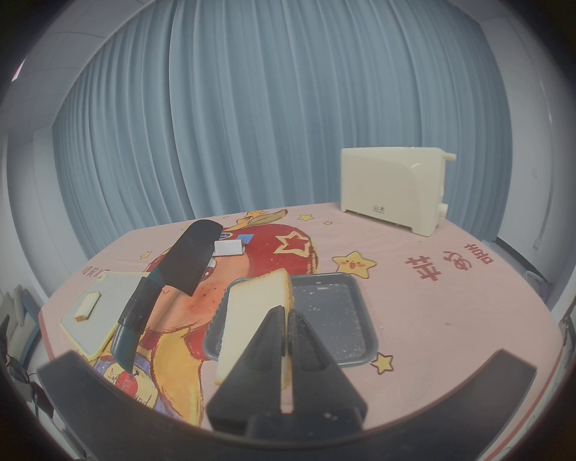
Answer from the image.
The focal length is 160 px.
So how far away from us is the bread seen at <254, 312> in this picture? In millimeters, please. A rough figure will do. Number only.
94
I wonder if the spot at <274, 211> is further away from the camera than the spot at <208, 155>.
no
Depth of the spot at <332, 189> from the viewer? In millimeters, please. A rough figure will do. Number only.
926
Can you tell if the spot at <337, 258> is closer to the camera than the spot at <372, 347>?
no
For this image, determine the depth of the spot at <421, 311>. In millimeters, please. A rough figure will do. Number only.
123
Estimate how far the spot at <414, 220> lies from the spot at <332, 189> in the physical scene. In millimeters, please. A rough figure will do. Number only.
720
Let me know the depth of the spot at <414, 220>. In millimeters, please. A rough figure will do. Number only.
246
